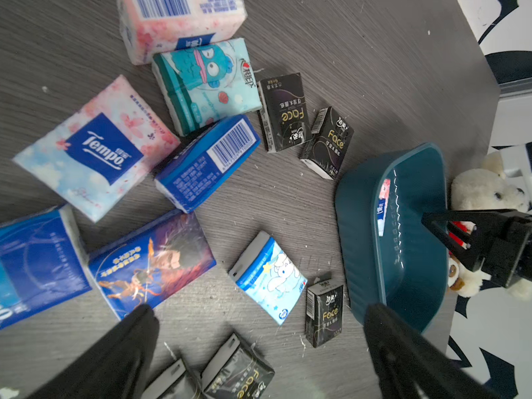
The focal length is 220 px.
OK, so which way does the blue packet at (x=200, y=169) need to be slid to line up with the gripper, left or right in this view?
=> right
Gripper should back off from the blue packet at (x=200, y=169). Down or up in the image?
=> down
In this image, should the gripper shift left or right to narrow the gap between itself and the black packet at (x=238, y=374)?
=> left
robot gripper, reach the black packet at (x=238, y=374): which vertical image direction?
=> down
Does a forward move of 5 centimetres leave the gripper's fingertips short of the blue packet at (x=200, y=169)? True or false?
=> true
